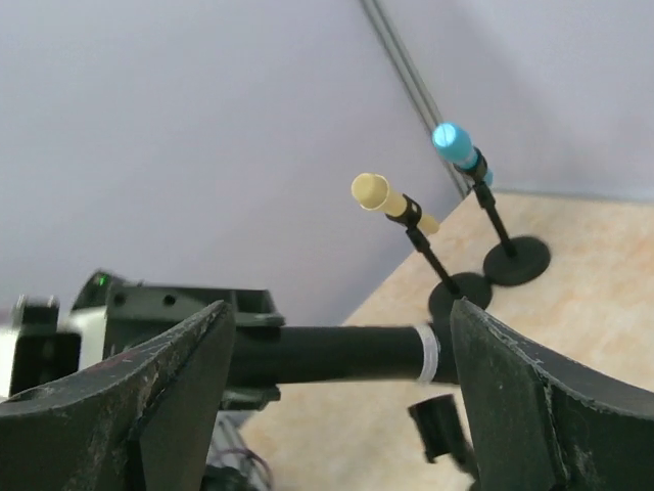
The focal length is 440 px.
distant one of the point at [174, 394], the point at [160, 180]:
the point at [160, 180]
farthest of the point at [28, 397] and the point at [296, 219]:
the point at [296, 219]
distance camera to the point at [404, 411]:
63.0 cm
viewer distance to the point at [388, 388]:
68.1 cm
